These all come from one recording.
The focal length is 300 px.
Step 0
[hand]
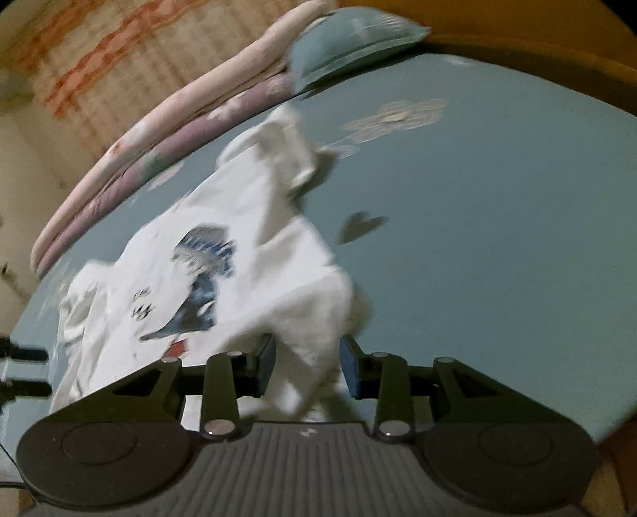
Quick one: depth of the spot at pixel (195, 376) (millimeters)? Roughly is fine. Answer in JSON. {"value_mm": 82}
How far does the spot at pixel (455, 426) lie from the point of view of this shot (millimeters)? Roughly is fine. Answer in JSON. {"value_mm": 53}
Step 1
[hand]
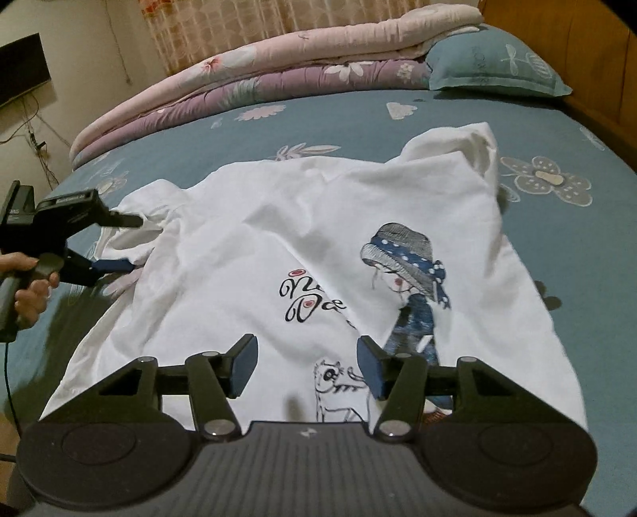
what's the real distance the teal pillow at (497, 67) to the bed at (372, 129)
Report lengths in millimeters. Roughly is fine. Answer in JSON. {"value_mm": 445}
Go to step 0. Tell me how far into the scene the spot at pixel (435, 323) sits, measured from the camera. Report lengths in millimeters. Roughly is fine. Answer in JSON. {"value_mm": 152}
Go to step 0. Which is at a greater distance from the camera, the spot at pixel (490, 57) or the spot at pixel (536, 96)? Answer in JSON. {"value": "spot at pixel (490, 57)"}
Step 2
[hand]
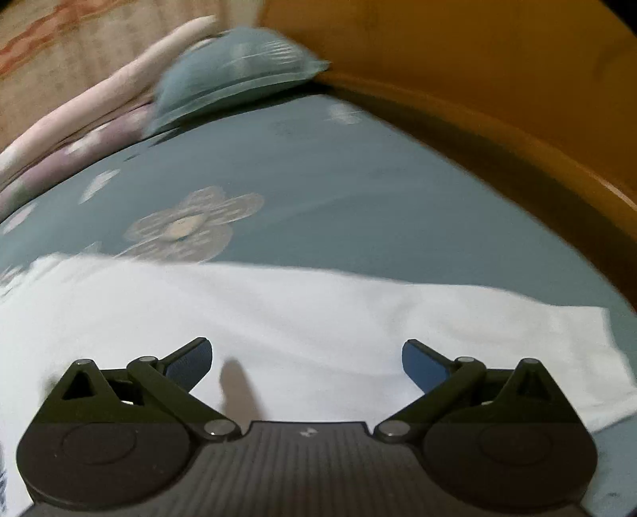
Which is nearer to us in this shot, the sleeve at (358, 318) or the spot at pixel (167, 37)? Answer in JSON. {"value": "sleeve at (358, 318)"}
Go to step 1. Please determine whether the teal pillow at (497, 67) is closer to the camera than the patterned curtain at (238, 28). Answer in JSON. {"value": true}
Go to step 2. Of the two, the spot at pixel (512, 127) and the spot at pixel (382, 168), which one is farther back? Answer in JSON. {"value": "spot at pixel (382, 168)"}
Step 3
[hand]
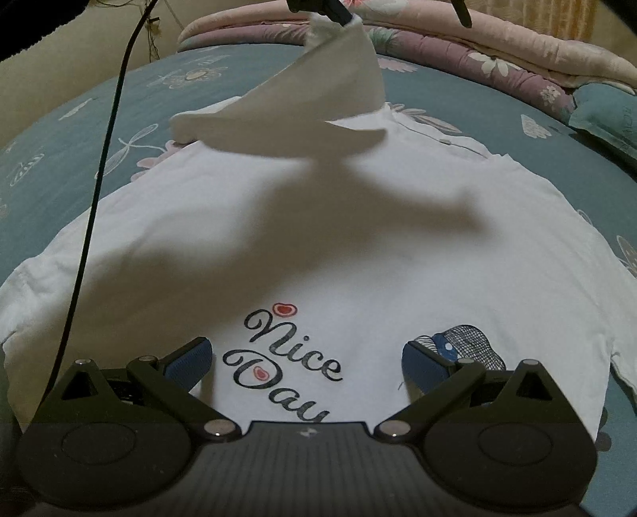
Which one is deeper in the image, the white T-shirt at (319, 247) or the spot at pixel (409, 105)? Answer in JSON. {"value": "spot at pixel (409, 105)"}
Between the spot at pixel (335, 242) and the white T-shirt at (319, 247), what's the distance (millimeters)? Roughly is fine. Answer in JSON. {"value_mm": 12}
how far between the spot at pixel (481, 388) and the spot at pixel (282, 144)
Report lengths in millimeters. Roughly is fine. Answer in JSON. {"value_mm": 273}
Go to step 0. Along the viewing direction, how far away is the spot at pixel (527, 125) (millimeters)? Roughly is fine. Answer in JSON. {"value_mm": 230}
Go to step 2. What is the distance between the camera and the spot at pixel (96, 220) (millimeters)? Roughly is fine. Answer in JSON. {"value_mm": 325}
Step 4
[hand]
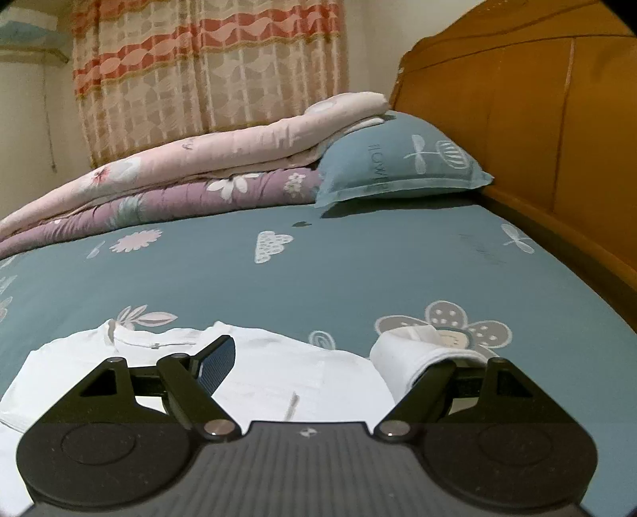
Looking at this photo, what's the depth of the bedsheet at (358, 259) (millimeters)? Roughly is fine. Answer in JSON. {"value_mm": 444}
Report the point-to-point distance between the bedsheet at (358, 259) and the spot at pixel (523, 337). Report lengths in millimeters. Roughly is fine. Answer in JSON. {"value_mm": 263}
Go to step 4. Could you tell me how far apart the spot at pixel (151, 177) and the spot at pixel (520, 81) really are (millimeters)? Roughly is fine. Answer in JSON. {"value_mm": 941}
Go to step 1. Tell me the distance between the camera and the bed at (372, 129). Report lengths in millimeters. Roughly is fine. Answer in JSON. {"value_mm": 474}
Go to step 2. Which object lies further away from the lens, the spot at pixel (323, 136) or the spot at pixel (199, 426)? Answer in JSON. {"value": "spot at pixel (323, 136)"}
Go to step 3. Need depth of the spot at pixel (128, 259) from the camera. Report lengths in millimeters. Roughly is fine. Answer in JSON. {"value_mm": 187}
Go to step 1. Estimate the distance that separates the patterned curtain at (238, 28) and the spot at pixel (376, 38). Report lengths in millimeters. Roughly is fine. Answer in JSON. {"value_mm": 1793}
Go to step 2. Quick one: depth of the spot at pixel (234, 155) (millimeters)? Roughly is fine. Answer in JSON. {"value_mm": 378}
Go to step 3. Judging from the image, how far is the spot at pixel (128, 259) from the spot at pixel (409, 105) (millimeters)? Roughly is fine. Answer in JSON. {"value_mm": 404}
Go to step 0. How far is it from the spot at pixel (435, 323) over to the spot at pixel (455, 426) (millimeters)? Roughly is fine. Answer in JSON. {"value_mm": 105}
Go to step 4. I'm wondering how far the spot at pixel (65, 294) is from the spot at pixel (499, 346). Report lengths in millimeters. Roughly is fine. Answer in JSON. {"value_mm": 696}
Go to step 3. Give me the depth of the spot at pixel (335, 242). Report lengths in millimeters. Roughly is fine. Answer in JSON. {"value_mm": 192}
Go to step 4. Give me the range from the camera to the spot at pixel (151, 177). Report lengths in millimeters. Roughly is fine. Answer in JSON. {"value_mm": 701}
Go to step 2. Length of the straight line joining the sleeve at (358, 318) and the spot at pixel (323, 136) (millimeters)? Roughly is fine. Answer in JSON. {"value_mm": 311}
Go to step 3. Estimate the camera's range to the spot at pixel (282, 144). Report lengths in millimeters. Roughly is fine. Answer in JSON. {"value_mm": 277}
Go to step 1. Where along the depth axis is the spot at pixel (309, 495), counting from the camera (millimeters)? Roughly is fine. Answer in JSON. {"value_mm": 38}
